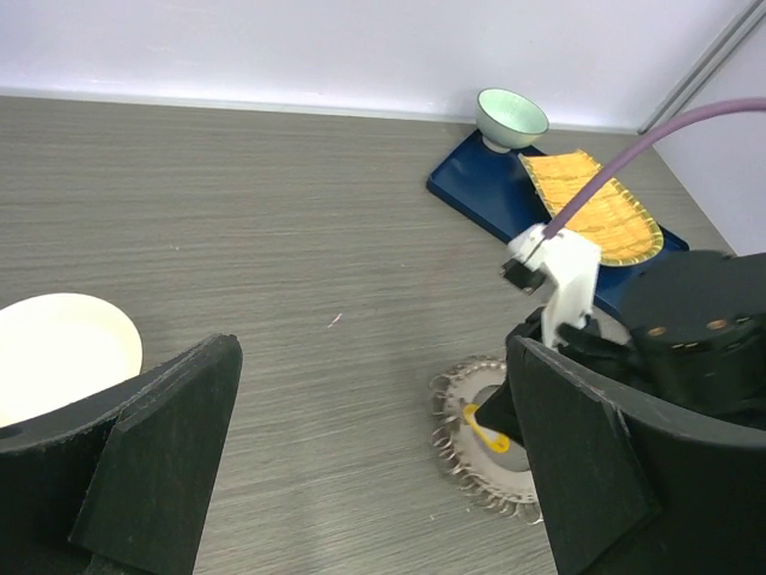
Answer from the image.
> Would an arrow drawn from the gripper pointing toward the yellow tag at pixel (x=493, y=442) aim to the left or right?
Right.
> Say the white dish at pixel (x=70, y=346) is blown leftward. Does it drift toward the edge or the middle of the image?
The edge.
